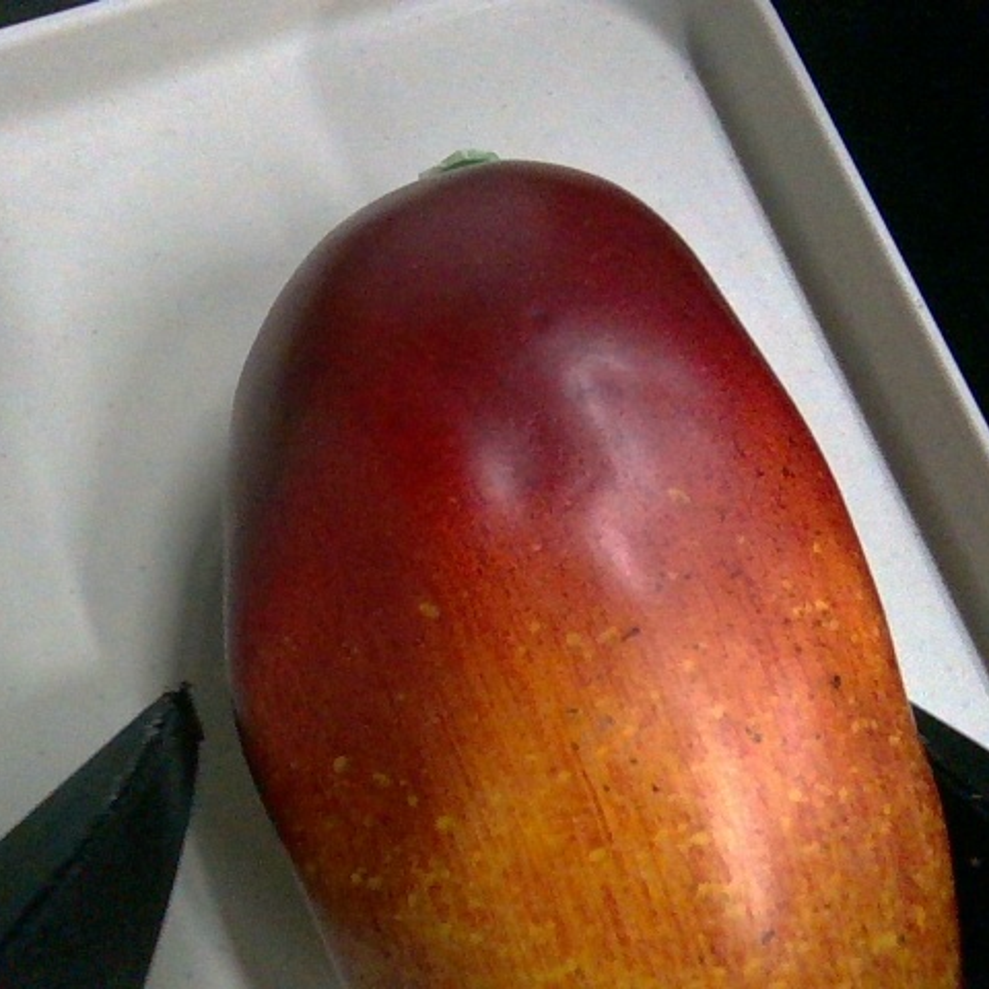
* **the mango at pixel 582,617 separation from fingertips:** 3.8 cm
